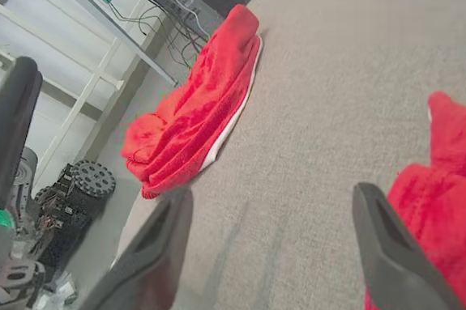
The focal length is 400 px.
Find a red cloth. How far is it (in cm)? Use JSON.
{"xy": [169, 136], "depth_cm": 40.7}
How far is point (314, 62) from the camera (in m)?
0.326
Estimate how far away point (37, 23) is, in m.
2.409
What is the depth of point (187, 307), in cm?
31.9
